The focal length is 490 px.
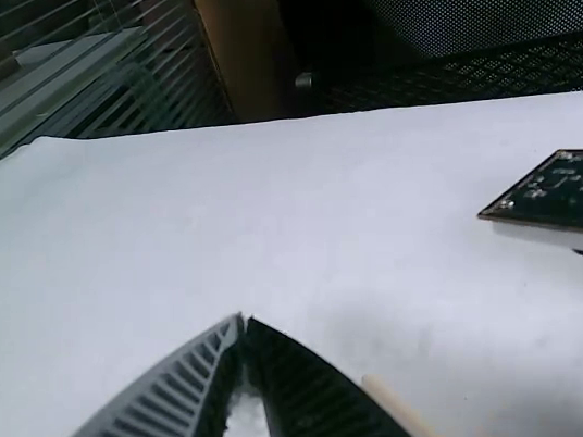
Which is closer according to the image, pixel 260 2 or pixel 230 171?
pixel 230 171

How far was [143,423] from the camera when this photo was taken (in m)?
0.091

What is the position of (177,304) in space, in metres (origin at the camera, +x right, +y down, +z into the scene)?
(-0.074, 0.057, 0.317)

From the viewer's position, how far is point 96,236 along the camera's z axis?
407 millimetres

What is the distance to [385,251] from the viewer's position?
31.6 centimetres

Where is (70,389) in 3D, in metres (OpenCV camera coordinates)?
(-0.128, 0.099, 0.278)

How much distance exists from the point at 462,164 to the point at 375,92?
434 millimetres

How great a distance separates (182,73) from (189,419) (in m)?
1.105

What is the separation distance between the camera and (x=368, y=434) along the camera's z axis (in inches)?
3.50

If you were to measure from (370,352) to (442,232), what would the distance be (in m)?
0.104

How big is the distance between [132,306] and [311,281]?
123mm

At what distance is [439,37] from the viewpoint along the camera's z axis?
69.9cm

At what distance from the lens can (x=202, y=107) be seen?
118.4 cm

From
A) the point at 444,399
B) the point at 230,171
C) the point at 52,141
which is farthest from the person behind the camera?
the point at 52,141

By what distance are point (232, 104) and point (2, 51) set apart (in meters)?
0.576

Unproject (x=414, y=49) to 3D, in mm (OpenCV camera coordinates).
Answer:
(176, -241, 721)

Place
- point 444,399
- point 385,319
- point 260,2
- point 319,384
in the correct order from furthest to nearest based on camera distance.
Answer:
point 260,2, point 385,319, point 444,399, point 319,384

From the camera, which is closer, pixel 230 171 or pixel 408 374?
pixel 408 374

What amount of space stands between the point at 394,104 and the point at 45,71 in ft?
1.818

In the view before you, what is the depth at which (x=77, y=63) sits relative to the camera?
0.833 m

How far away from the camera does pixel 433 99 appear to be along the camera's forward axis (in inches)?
29.20

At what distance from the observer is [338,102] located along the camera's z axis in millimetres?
823

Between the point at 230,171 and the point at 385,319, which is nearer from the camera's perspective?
the point at 385,319
